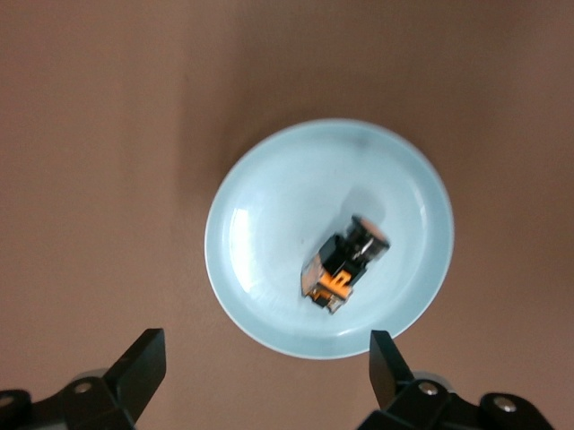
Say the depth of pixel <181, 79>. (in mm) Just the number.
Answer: 237
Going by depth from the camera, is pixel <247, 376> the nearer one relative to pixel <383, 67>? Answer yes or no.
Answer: no
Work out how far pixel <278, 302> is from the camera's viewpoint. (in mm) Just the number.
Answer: 278
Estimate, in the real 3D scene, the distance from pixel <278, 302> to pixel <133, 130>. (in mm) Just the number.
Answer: 168
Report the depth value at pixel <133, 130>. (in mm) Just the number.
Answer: 243
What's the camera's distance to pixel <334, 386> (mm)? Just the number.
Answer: 309
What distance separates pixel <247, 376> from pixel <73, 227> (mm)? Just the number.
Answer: 186
